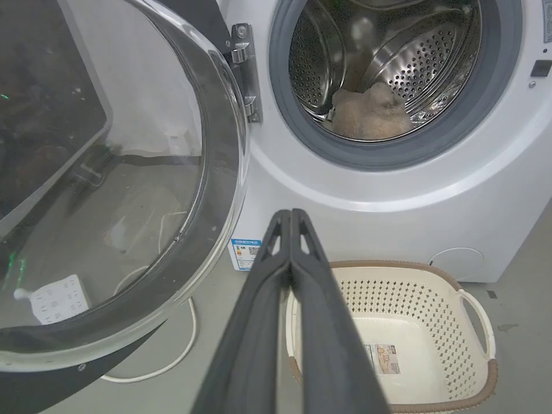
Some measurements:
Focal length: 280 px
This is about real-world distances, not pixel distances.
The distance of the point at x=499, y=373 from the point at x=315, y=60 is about 807 mm.
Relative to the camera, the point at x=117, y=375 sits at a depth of 579 mm.
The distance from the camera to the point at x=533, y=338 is 521 mm.
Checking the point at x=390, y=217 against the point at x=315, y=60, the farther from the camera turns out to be the point at x=315, y=60.
